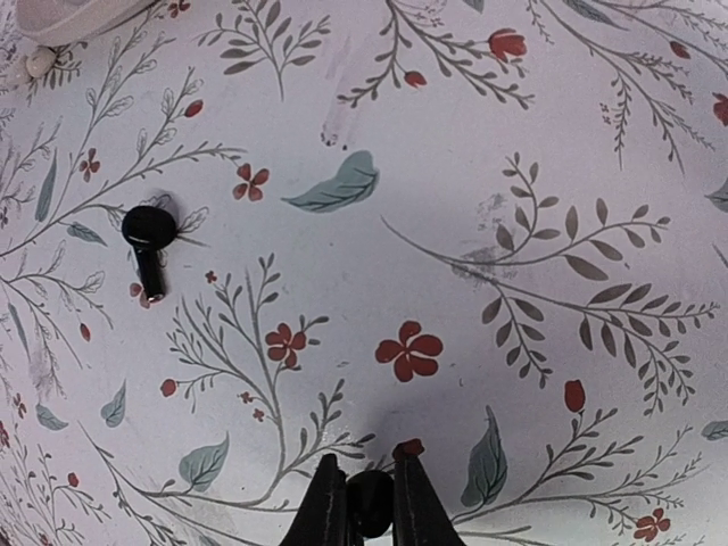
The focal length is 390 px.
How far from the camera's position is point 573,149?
9.2cm

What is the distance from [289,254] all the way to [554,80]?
9.2cm

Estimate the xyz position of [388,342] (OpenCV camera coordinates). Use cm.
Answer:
(0.6, 1.9, 10.3)

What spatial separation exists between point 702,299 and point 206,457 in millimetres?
166

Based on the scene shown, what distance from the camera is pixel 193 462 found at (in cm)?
11.7

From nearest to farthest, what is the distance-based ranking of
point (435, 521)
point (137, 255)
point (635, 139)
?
point (435, 521), point (635, 139), point (137, 255)

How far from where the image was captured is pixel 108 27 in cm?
12.4

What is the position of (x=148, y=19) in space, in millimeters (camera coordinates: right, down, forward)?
(-94, -108, 125)

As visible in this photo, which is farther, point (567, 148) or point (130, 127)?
point (130, 127)

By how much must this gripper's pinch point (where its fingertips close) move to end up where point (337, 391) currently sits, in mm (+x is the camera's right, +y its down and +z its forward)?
(-9, -18, 13)

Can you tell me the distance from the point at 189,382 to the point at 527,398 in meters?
0.10

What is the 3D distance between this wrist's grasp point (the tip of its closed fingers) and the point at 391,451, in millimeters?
11

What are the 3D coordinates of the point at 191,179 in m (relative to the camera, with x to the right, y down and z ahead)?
(-0.057, -0.030, 0.117)

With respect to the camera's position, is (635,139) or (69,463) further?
(69,463)

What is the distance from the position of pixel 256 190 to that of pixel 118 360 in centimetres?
8.5

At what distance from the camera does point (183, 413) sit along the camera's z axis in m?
0.12

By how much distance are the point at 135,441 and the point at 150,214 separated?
3.47 inches

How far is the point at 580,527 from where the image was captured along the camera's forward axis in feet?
0.29

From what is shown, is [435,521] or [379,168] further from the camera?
[379,168]

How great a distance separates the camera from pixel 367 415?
104 mm

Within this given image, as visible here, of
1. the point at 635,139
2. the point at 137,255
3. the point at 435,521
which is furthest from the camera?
the point at 137,255

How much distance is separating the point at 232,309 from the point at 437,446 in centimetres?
7.2

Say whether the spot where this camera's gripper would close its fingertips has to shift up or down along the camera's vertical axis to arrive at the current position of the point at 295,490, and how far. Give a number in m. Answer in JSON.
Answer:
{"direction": "down", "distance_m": 0.018}

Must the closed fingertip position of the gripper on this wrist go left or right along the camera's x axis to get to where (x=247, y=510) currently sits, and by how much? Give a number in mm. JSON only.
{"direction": "left", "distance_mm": 42}

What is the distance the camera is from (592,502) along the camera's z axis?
0.09 metres

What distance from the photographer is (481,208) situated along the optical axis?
0.321 feet

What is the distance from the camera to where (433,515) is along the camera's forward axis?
0.208 ft
